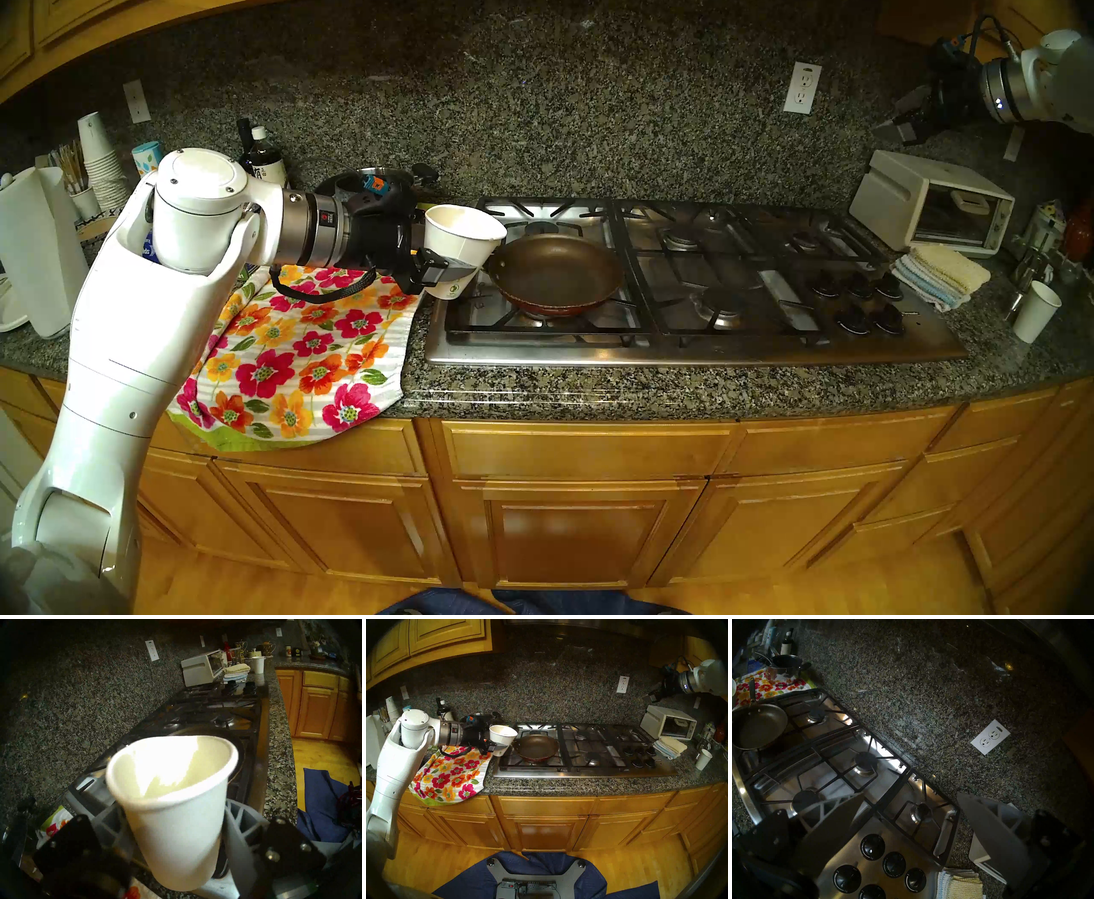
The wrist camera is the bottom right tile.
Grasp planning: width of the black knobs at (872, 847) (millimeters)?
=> 66 millimeters.
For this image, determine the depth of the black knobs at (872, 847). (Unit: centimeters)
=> 33.9 centimeters.
